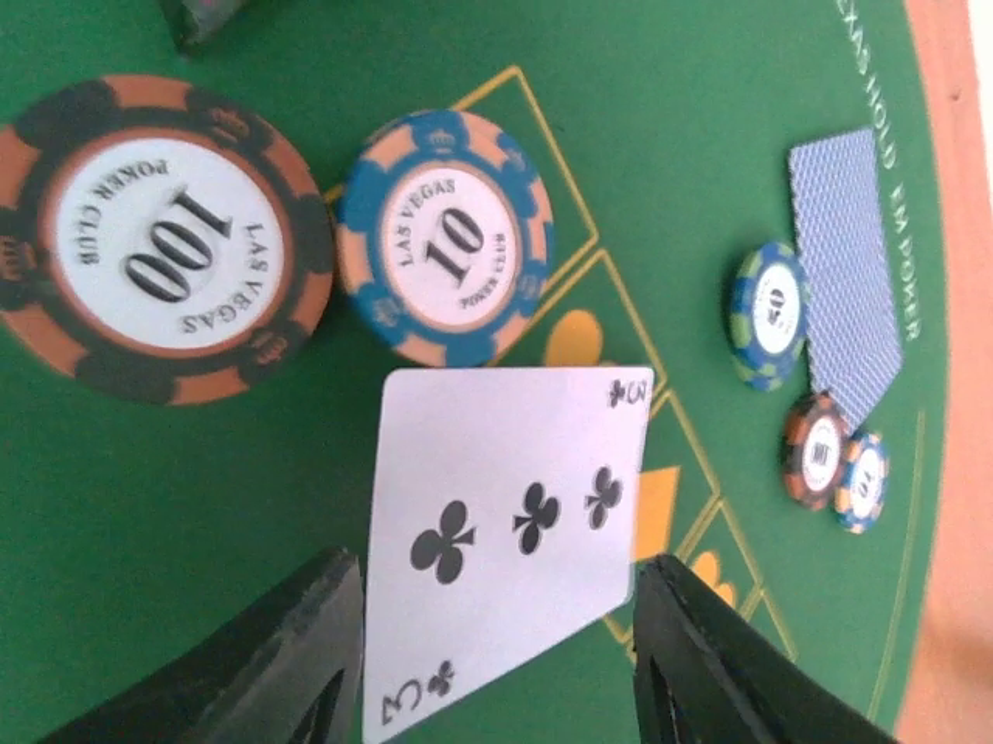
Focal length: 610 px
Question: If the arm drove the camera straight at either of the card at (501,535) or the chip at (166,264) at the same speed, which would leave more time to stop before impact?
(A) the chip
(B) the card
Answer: B

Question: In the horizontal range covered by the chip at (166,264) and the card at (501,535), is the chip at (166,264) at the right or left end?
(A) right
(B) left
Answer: B

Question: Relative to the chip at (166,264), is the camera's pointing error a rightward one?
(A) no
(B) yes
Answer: B

